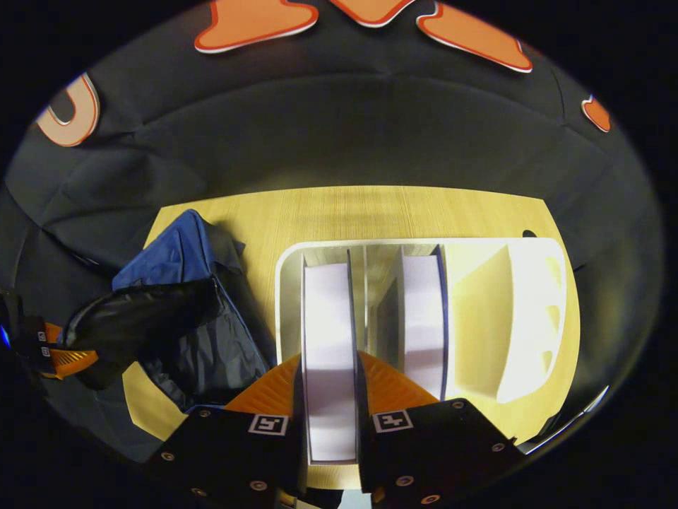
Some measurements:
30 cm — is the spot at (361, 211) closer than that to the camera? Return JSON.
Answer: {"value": false}
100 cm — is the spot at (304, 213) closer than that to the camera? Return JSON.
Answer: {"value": true}
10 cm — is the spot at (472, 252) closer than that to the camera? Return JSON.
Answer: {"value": false}
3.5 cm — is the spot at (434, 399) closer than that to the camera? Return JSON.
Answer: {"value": false}
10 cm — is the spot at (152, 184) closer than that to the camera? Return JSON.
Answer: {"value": false}
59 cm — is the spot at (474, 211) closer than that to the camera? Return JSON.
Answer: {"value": true}
